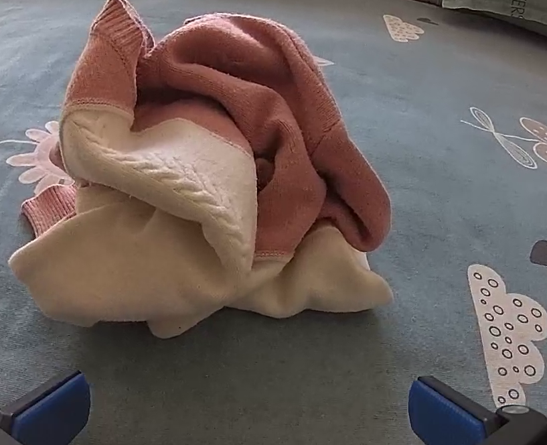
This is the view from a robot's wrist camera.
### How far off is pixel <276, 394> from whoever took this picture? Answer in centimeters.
29

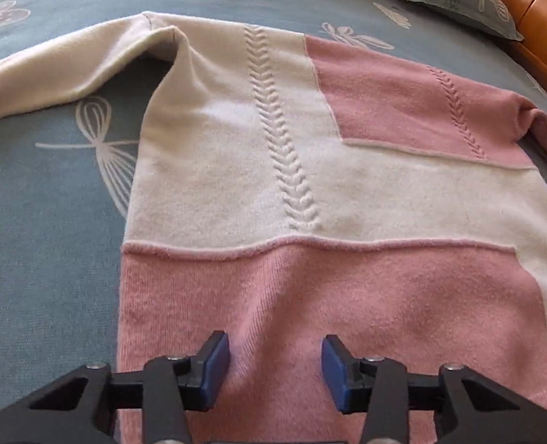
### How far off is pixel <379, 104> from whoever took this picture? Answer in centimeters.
33

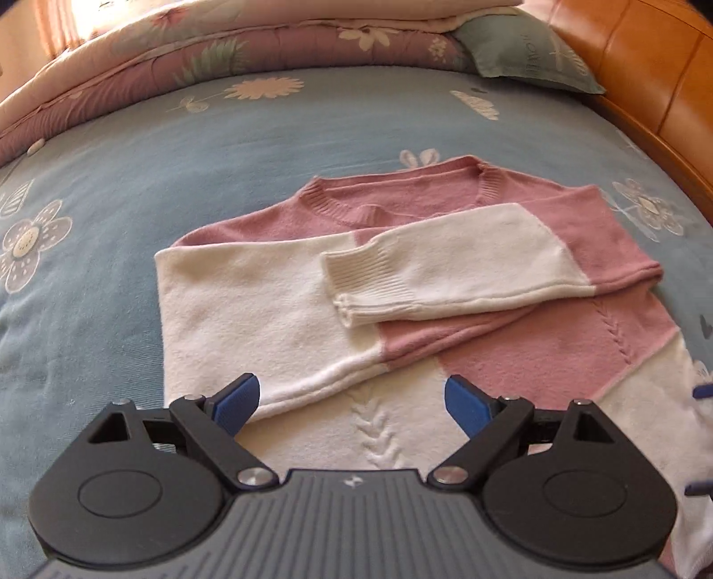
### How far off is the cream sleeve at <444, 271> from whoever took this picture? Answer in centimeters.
25

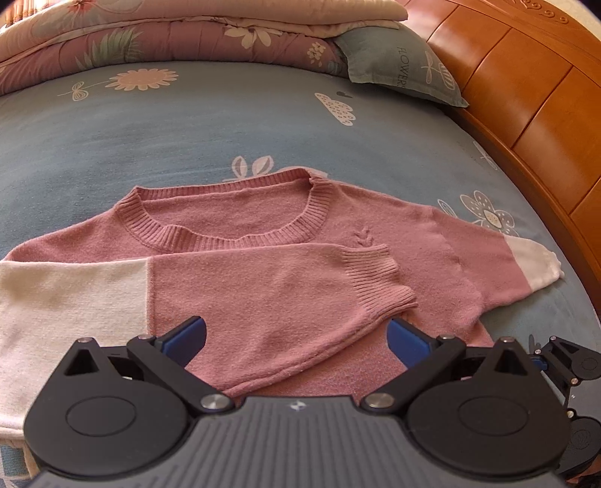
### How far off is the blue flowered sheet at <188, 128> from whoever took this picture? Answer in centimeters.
33

